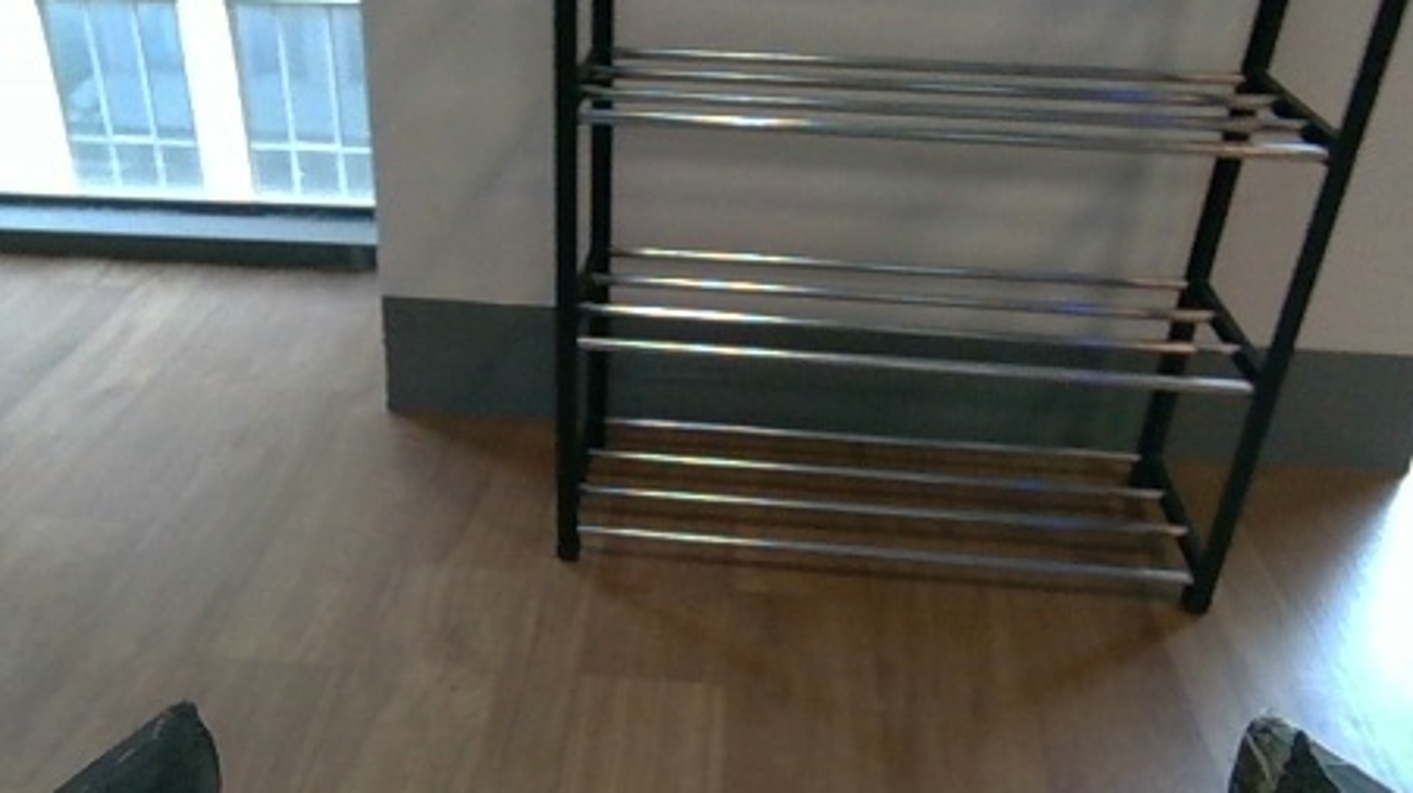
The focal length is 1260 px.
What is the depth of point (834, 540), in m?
1.01
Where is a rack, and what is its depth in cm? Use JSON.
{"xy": [1091, 512], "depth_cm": 104.0}
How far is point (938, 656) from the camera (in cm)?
88.6
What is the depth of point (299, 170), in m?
1.58
